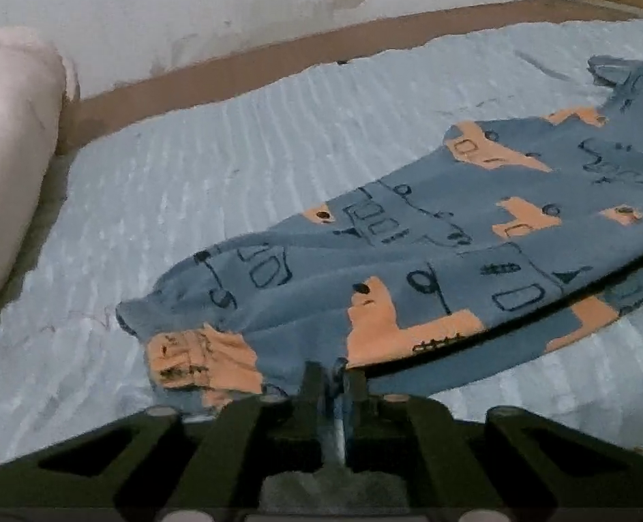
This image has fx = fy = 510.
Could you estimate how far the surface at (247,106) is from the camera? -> 60.3 cm
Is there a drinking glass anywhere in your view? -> No, there isn't.
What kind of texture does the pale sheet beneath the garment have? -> It has a ribbed texture with lines running across it.
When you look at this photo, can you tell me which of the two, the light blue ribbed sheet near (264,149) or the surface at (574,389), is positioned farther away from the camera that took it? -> The light blue ribbed sheet near (264,149)
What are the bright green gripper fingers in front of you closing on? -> The gripper fingers are black rather than bright green, and they are closed at the edge of a printed fabric garment.
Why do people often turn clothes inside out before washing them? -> It helps protect the colors and prints on the outside from fading and rubbing.
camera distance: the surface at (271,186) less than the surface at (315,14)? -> Yes
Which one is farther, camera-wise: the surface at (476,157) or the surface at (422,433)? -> The surface at (476,157)
